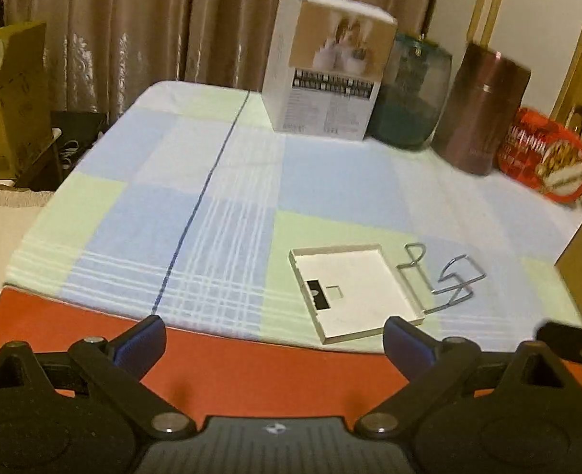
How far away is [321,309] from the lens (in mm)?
261

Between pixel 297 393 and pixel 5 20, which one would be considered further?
pixel 5 20

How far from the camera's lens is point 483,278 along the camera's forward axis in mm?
324

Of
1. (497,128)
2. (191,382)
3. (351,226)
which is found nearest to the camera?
(191,382)

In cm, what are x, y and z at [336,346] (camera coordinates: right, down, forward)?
(3.2, 7.6, 23.9)

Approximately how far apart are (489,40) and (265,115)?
29.11 inches

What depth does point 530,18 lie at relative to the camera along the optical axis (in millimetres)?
585

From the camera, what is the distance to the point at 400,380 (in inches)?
8.96

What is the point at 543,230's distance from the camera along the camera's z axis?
43.2cm

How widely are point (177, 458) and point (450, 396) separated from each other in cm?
6.1

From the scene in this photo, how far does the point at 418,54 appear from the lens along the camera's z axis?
0.414m

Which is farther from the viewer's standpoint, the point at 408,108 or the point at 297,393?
the point at 408,108

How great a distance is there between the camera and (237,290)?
25.9cm

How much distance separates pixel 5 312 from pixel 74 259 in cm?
7.1

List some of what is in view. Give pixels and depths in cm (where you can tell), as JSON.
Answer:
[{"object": "bent wire rack", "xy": [448, 276]}, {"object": "flat white square tray", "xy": [354, 288], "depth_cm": 28.2}, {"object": "white carton", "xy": [328, 72], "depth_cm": 41.5}]

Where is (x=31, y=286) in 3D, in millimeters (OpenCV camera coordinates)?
(-193, 37, 214)

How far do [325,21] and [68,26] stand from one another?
131.9 centimetres

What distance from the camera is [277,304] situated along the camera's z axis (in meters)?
0.256
